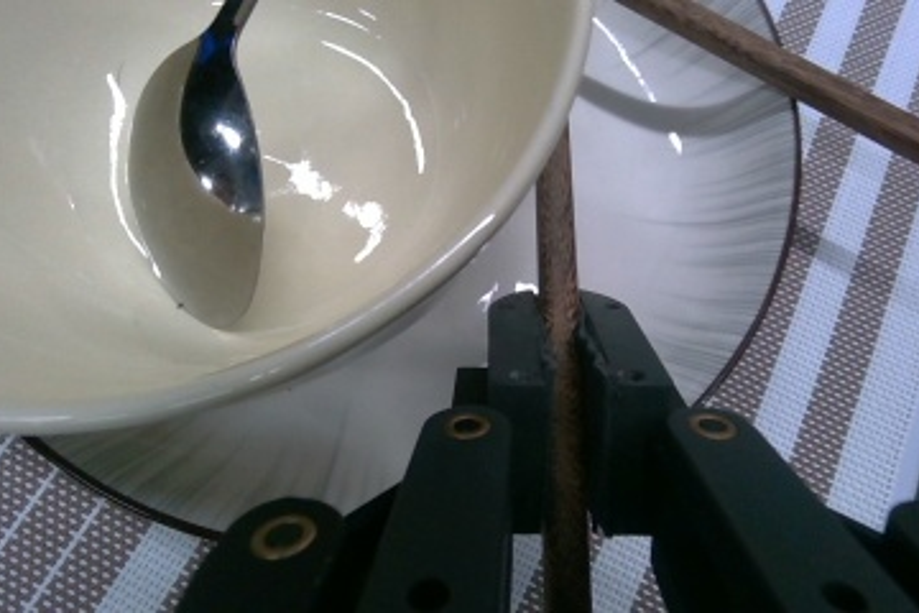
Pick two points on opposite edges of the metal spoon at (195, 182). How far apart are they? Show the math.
Real size ~ 5.0 cm
Edge pixels: (195, 42), (195, 315)
Apparent size = 315 - 42 = 273 px
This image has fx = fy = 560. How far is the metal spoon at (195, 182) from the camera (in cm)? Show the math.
Depth = focal length * real size / apparent size = 560 * 5.0 / 273 = 10.3 cm
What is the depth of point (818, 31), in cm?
16.8
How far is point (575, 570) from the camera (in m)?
0.07
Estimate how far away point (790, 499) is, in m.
0.06
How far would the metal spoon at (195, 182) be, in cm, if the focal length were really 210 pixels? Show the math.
Depth = focal length * real size / apparent size = 210 * 5.0 / 273 = 3.8 cm
